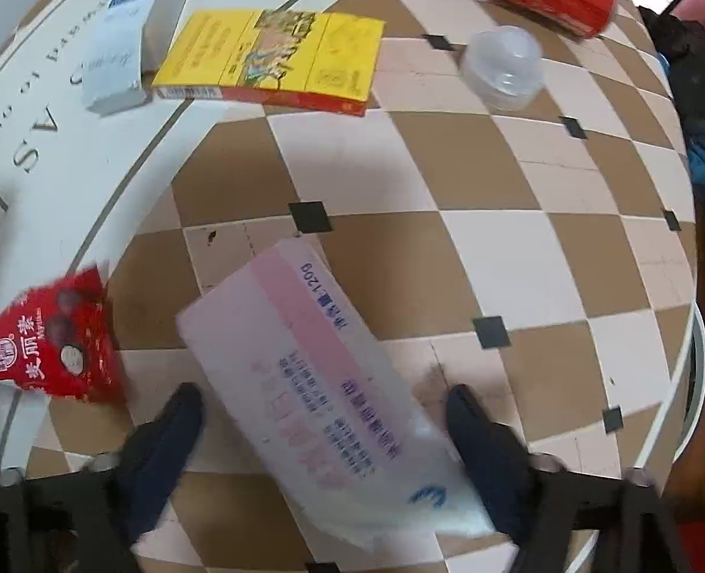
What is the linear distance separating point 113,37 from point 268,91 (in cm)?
8.9

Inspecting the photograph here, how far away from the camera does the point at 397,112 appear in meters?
0.15

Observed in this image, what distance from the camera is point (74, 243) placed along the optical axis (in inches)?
5.25

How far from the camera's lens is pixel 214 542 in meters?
0.12

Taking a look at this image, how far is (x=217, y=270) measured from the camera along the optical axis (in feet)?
0.44

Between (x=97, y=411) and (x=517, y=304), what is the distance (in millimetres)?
185

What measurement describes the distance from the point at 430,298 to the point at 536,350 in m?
0.05

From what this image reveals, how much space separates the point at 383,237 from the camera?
0.14m

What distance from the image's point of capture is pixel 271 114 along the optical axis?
0.479 ft

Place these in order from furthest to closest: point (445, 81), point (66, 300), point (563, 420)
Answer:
1. point (445, 81)
2. point (563, 420)
3. point (66, 300)

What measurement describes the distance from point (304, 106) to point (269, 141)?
0.074 ft

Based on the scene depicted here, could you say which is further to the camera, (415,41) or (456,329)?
(415,41)

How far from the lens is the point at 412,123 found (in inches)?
5.84

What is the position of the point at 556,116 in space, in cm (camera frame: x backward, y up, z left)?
(-15.5, 8.9, -10.9)

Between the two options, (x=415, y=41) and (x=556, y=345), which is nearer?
(x=556, y=345)

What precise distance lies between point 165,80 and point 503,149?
0.525 feet

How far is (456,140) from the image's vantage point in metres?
0.15

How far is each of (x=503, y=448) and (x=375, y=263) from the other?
0.08m

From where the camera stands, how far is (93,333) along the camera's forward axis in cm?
11.5

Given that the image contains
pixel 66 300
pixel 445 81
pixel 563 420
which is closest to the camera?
pixel 66 300

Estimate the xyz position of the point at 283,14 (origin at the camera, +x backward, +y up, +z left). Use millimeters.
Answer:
(-142, 136, 31)

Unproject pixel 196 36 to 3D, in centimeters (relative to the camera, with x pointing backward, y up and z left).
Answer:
(-13.8, 12.6, 7.5)

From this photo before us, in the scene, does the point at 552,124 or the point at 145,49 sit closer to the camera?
the point at 145,49
